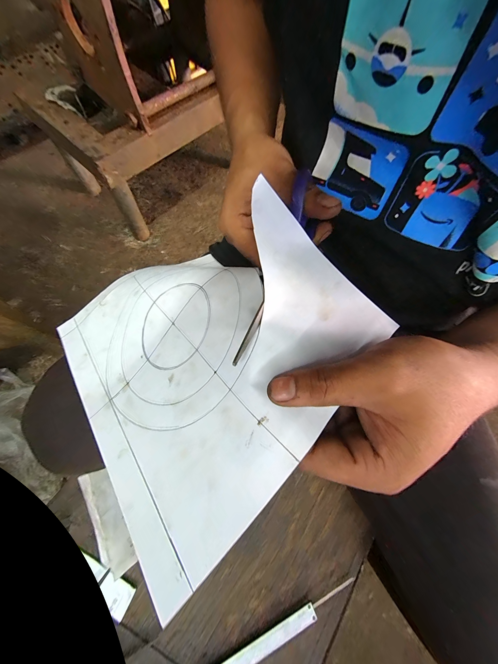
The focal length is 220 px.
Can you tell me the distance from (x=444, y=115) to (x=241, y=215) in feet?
0.450

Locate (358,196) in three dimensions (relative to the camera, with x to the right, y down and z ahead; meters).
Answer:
(0.093, -0.115, 0.187)

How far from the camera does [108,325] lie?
23.3cm

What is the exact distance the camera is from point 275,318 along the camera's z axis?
14.7 cm

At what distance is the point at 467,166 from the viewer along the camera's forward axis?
0.146 m

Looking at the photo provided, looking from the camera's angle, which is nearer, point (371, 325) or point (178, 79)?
point (371, 325)

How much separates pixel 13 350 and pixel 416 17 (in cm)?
97.5

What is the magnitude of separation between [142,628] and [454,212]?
60.2 cm

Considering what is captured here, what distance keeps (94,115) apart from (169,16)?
1.863 feet

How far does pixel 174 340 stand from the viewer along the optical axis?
181 mm

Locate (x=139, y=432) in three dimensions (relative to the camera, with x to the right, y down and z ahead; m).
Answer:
(-0.081, 0.075, 0.164)

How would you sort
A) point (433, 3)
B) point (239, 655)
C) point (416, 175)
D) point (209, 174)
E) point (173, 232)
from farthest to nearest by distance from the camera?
point (209, 174), point (173, 232), point (239, 655), point (416, 175), point (433, 3)

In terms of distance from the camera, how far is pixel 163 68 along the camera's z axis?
0.844 m

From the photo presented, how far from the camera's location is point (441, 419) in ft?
0.341

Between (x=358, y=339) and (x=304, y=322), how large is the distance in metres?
0.038

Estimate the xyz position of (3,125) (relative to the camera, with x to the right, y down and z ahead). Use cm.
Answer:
(-94.5, -79.3, 84.9)

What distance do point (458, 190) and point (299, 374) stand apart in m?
0.178

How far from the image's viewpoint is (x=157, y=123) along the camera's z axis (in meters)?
0.620

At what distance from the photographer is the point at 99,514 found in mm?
310

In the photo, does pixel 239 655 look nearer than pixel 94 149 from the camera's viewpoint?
Yes

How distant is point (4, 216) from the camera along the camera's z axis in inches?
33.50

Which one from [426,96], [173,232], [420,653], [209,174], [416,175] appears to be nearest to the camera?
[426,96]

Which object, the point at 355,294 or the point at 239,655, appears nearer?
the point at 355,294
